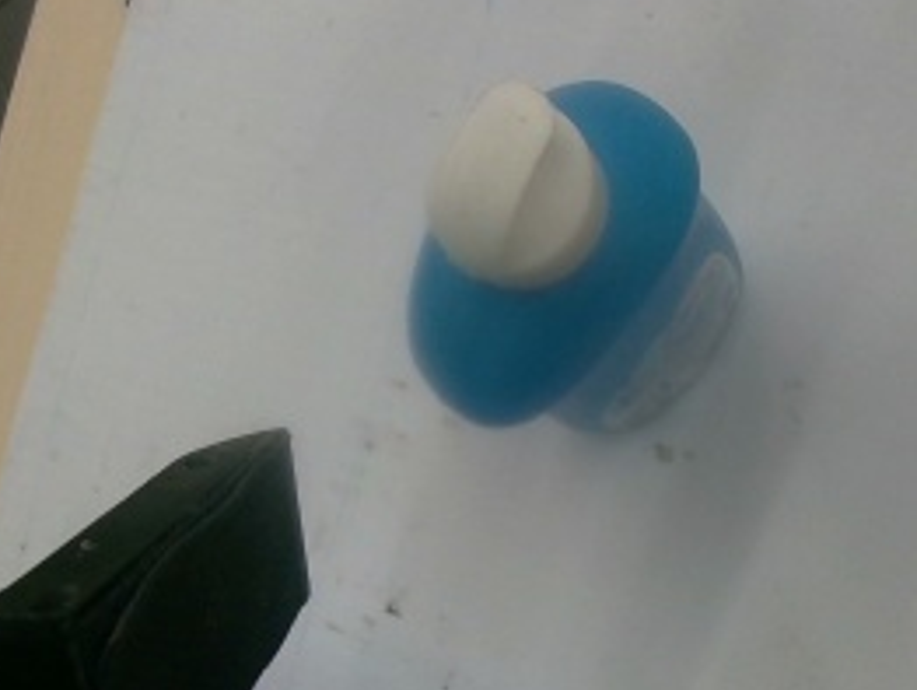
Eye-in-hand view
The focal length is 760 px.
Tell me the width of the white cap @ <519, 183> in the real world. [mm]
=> around 29 millimetres
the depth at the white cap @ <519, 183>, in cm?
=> around 12.8 centimetres
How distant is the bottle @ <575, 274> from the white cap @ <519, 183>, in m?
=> around 0.024 metres
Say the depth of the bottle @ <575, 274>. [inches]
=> around 5.8 inches
